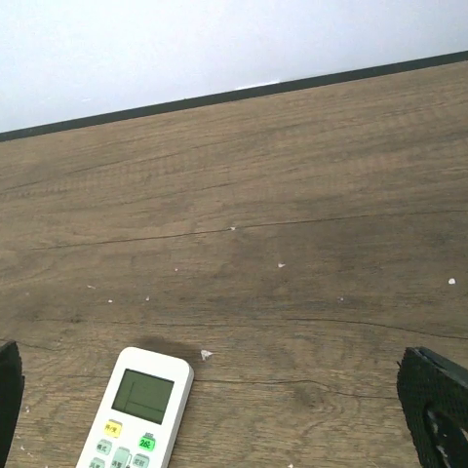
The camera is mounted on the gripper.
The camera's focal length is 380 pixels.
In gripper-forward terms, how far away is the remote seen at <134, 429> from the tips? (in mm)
91
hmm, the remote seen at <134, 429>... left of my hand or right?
left
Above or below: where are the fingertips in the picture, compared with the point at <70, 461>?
above
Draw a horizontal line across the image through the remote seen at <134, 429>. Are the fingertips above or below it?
above
